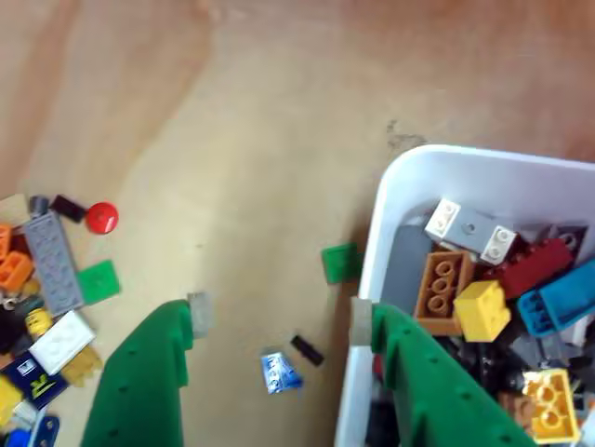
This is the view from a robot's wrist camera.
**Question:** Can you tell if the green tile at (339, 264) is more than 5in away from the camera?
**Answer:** yes

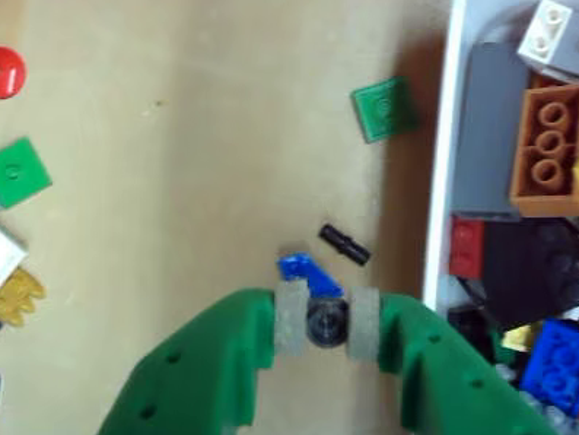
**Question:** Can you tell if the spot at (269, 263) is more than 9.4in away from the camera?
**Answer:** no

